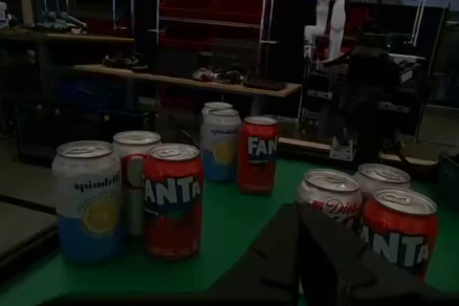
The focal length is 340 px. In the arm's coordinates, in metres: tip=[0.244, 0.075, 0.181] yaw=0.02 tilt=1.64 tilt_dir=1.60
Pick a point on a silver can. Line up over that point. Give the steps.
Silver can: at (135, 143)
Where the gripper would land: below the image
Error right in the image ≈ -0.151 m
Error up in the image ≈ 0.277 m
Image right, in the arm's axes = (cos(yaw), sin(yaw)) = (cos(0.02), sin(0.02)) = (1.000, 0.020)
Image up, in the arm's axes = (-sin(yaw), cos(yaw)) = (-0.020, 1.000)
Move = error right * image right + error up * image up = -0.151 * (1.000, 0.020) + 0.277 * (-0.020, 1.000) = (-0.157, 0.274) m
Target = tip + move = (0.244, 0.075) + (-0.157, 0.274) = (0.087, 0.349) m
Length of the move = sqrt((-0.157)^2 + 0.274^2) = 0.316 m
Lined up before moving (within 0.02 m)? 0.316 >= 0.02, so no
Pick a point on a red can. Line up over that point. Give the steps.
Red can: at (258, 140)
Where the gripper would land: below the image
Error right in the image ≈ -0.011 m
Error up in the image ≈ 0.433 m
Image right, in the arm's axes = (cos(yaw), sin(yaw)) = (cos(0.02), sin(0.02)) = (1.000, 0.020)
Image up, in the arm's axes = (-sin(yaw), cos(yaw)) = (-0.020, 1.000)
Move = error right * image right + error up * image up = -0.011 * (1.000, 0.020) + 0.433 * (-0.020, 1.000) = (-0.020, 0.433) m
Target = tip + move = (0.244, 0.075) + (-0.020, 0.433) = (0.224, 0.508) m
Length of the move = sqrt((-0.020)^2 + 0.433^2) = 0.433 m
Lined up before moving (within 0.02 m)? 0.433 >= 0.02, so no
